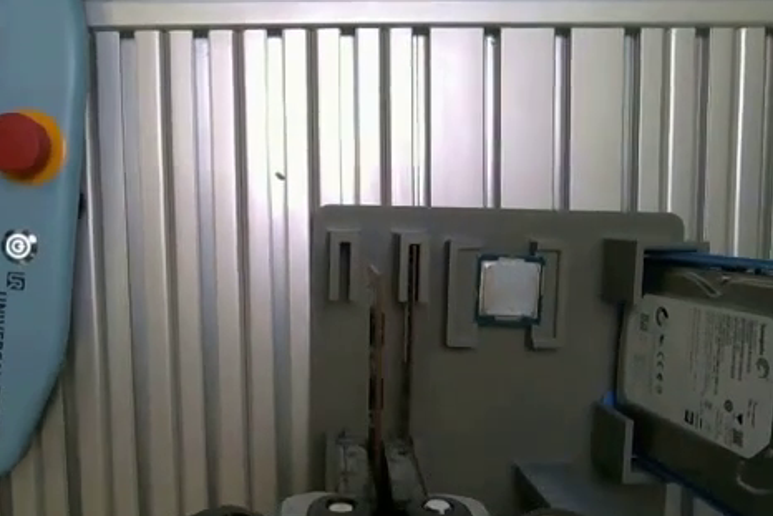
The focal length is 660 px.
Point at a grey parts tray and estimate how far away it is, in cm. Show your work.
Location: (503, 395)
Edge pixels: (490, 506), (497, 211)
Size in the image = sqrt((497 - 490)^2 + (506 - 211)^2) = 295 px
True size ≈ 16.6 cm
Distance = focal length * true size / size in the image = 660 * 16.6 / 295 = 37.1 cm
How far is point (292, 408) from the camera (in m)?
0.371
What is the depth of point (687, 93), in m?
0.364
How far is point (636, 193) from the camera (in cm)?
36.8
